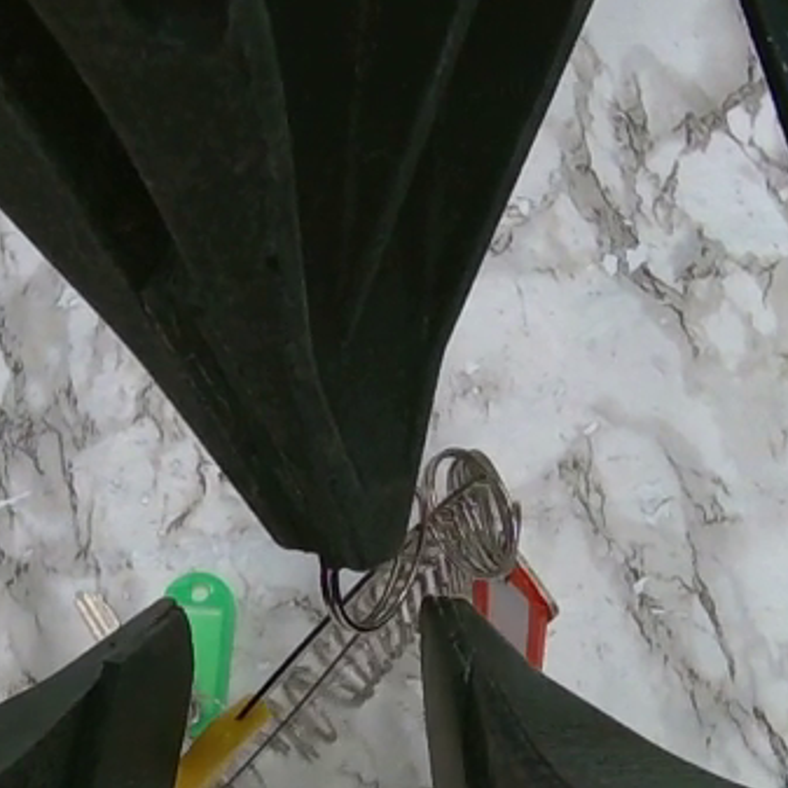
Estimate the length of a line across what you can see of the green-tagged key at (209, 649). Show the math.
Real span ~ 4.3 cm
Endpoints: (196, 571), (220, 711)
Span in pixels = sqrt((220 - 196)**2 + (711 - 571)**2) = 142 px
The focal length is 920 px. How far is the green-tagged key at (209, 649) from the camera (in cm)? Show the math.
Depth = focal length * real span / span in pixels = 920 * 4.3 / 142 = 27.9 cm
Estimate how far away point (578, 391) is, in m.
0.312
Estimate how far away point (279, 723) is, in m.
0.266
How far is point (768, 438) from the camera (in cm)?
31.1
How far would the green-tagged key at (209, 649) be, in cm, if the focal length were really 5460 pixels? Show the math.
Depth = focal length * real span / span in pixels = 5460 * 4.3 / 142 = 165.3 cm
